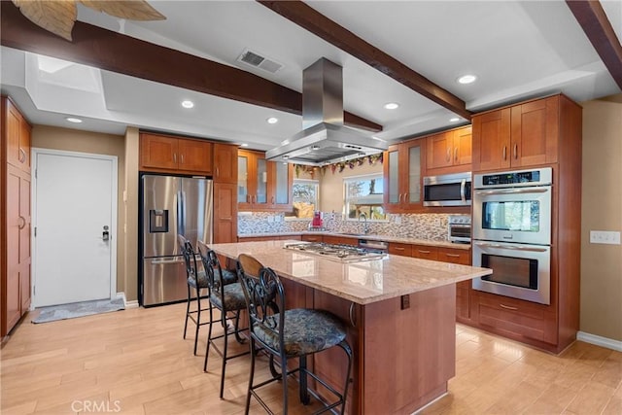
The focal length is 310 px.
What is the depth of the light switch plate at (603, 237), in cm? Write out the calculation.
Edge pixels: (589, 236), (620, 238)
Real size: about 29.5 cm
Size in the image = sqrt((620 - 589)^2 + (238 - 236)^2) = 31 px
Distance = focal length * real size / size in the image = 310 * 29.5 / 31 = 295.0 cm
